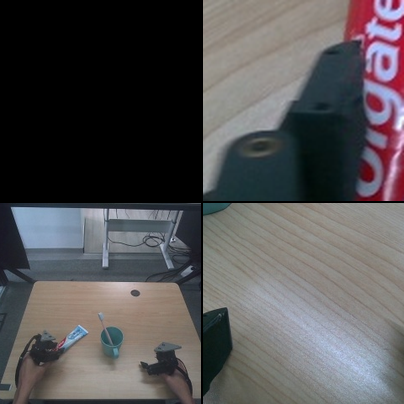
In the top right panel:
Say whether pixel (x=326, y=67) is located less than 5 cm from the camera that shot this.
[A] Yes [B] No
[B] No

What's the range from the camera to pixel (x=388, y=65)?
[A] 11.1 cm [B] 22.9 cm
[A] 11.1 cm

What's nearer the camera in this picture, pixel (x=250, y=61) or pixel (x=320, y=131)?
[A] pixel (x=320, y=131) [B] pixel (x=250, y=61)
[A] pixel (x=320, y=131)

